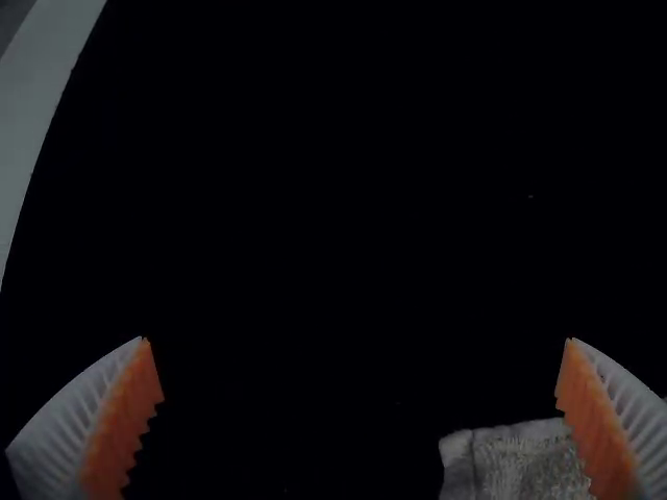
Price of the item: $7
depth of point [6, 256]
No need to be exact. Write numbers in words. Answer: Three hundred twenty-seven millimetres
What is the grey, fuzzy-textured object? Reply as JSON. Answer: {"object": "cloth"}
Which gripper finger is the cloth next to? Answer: The cloth is next to the right gripper finger.
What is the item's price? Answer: 7 dollars
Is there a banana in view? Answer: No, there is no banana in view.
